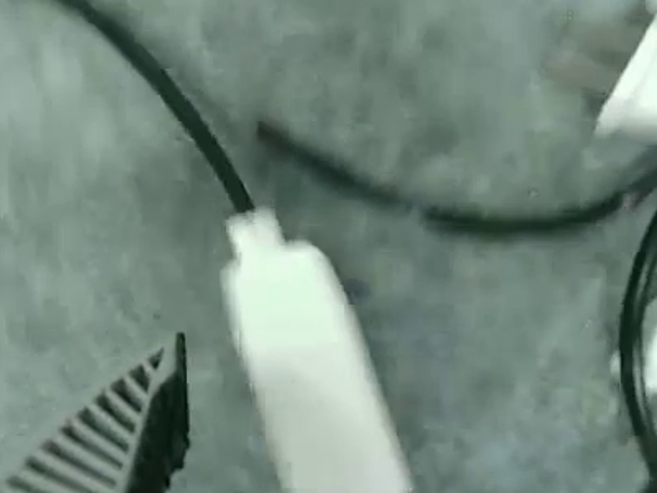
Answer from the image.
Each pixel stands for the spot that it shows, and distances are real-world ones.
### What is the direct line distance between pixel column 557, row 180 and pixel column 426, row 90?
0.038 m

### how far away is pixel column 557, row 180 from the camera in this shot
0.178 m

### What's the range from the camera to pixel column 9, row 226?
0.147 m

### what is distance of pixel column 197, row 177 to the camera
0.156 m

